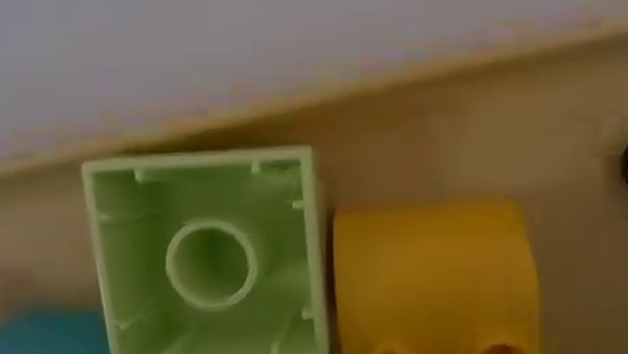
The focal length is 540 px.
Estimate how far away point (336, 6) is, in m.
0.094
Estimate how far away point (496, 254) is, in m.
0.087
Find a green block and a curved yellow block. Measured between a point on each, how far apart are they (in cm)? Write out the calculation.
Green block: pixel (208, 245), depth ≈ 8.4 cm
Curved yellow block: pixel (438, 315), depth ≈ 8.5 cm
Gap in the image plane ≈ 3.8 cm
Depth gap = 8.5 - 8.4 = 0.1 cm
Total distance = √(gap in the image plane² + depth gap²) = √(3.8² + 0.1²) = 3.8 cm
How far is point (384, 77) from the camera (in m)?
0.088
